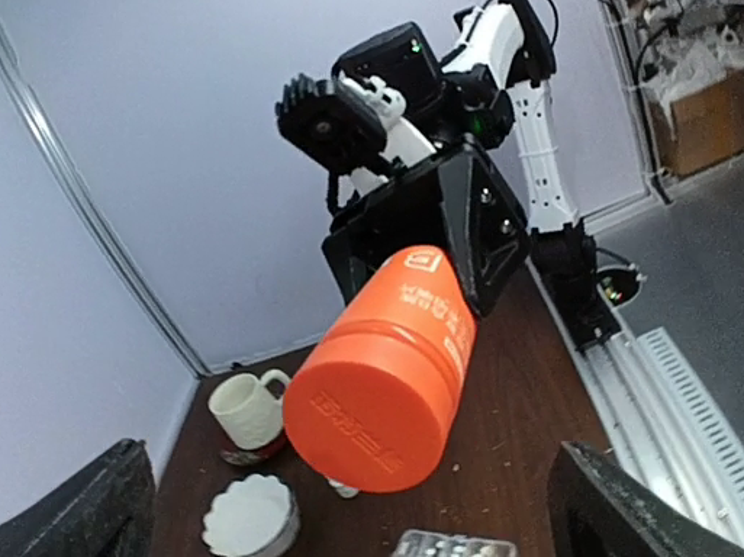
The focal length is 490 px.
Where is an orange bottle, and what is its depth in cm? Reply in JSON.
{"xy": [372, 401], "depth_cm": 13.1}
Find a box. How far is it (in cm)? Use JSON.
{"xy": [714, 128], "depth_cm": 73.2}
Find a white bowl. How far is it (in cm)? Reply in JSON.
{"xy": [253, 520], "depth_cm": 56.9}
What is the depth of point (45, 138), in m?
0.831
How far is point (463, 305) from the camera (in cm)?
18.4
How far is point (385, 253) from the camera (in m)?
0.263
